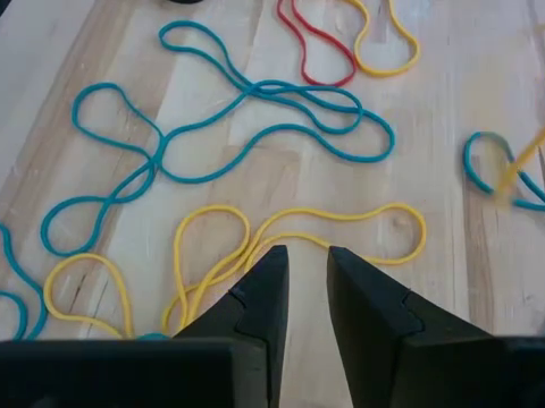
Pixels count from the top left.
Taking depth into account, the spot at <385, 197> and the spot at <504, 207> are six centimetres apart.
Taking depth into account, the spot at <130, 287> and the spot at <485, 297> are seventeen centimetres apart.
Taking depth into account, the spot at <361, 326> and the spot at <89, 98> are twenty-two centimetres apart.
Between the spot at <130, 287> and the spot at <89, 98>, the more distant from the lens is the spot at <89, 98>.
